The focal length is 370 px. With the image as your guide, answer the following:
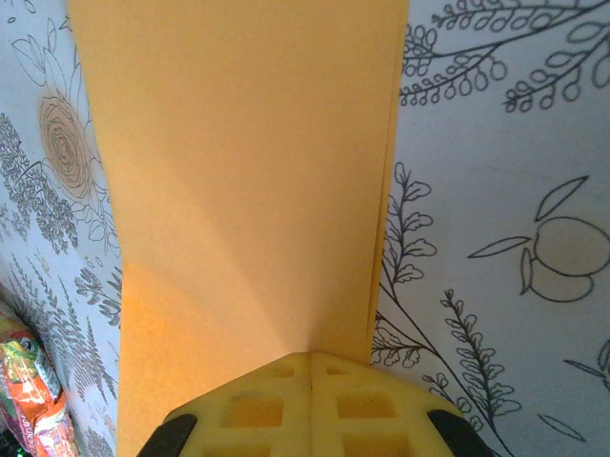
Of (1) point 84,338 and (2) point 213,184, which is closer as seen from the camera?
(2) point 213,184

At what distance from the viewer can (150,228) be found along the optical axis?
11.8 cm

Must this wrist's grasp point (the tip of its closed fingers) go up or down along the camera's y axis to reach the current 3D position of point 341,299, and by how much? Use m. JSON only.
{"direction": "up", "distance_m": 0.020}

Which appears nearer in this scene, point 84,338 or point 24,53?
point 24,53

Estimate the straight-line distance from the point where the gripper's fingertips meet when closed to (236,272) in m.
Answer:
0.031

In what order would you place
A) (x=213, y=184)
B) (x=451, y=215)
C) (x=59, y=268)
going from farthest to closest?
(x=59, y=268) → (x=213, y=184) → (x=451, y=215)

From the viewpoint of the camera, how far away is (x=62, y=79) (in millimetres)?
126

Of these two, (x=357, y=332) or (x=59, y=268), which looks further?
(x=59, y=268)

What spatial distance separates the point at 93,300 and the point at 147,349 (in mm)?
48

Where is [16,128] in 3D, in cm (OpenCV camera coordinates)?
(-13.1, -4.5, 16.5)

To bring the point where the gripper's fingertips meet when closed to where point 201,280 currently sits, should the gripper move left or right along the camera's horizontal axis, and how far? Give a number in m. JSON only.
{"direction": "left", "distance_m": 0.032}

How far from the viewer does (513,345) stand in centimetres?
6.2

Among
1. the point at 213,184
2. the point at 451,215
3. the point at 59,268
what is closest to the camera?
the point at 451,215

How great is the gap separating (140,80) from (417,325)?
0.091 meters

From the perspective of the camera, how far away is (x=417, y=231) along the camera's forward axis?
66mm

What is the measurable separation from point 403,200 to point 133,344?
133 mm

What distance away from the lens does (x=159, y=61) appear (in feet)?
0.300

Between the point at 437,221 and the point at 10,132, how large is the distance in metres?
0.200

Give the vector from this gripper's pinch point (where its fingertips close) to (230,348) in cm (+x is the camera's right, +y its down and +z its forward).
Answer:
(-2.4, 0.0, 1.7)

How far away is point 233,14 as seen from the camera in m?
0.074

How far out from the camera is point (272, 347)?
0.099 meters

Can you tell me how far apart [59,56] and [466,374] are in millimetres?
151

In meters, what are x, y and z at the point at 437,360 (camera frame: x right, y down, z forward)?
(0.025, 0.026, 0.071)

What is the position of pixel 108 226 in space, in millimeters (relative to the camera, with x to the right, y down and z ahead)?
(-75, -1, 139)

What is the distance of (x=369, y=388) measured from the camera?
7.1cm

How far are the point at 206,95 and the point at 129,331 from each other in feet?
0.357

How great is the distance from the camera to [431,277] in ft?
0.219
